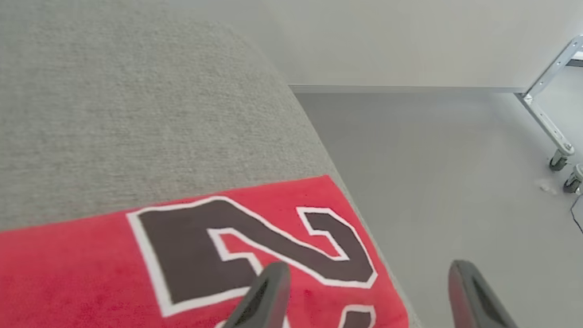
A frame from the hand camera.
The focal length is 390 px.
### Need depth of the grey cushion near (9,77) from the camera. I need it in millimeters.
About 242 millimeters

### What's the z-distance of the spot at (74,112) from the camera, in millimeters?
About 237 millimeters

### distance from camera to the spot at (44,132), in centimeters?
About 22.4 centimeters

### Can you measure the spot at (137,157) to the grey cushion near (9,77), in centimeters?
About 8.4 centimeters

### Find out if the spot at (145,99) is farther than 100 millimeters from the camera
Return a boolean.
True

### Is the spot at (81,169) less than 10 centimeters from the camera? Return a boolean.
False

